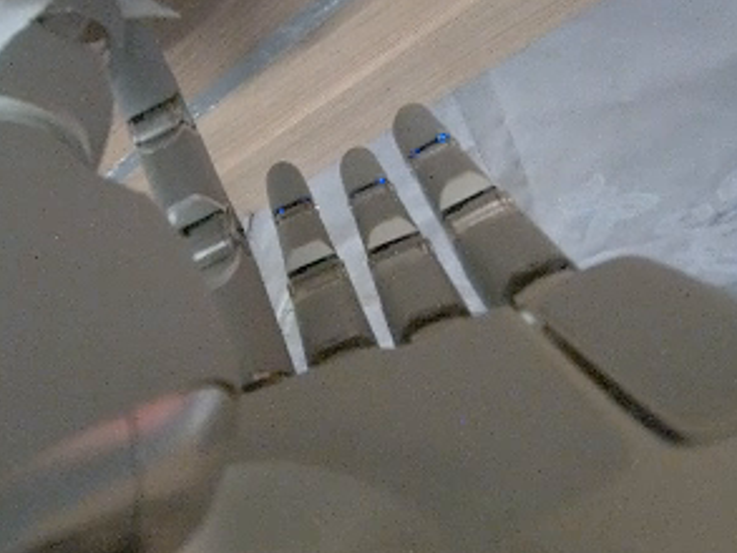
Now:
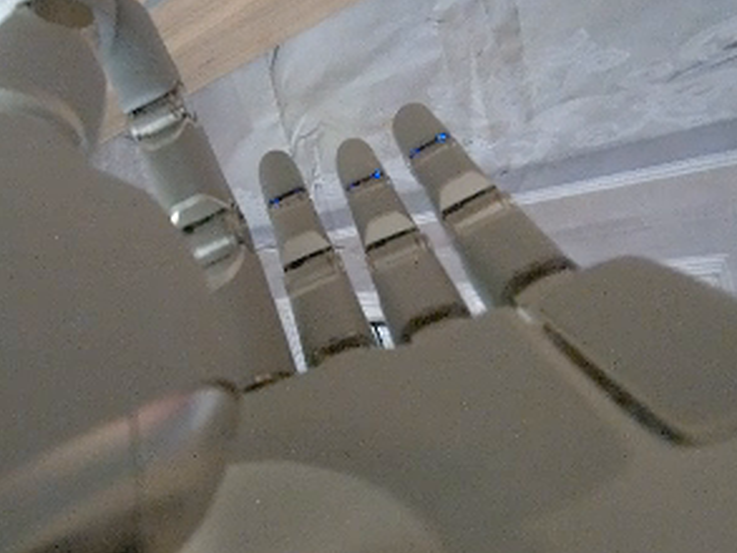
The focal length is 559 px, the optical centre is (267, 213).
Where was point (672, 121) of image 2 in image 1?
[730, 270]
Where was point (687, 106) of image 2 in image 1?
out of view
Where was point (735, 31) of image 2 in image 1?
out of view
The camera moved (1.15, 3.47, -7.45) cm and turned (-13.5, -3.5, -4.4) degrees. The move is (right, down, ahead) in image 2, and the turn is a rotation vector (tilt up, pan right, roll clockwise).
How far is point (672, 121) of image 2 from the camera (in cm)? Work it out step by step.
In image 1: (730, 270)
Lens distortion: small, but non-square pixels can throw off triangulation
Estimated depth ≈ 38.7 cm
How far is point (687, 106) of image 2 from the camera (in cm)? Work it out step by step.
In image 1: out of view, so can't triangulate
Estimated depth ≈ 38.1 cm
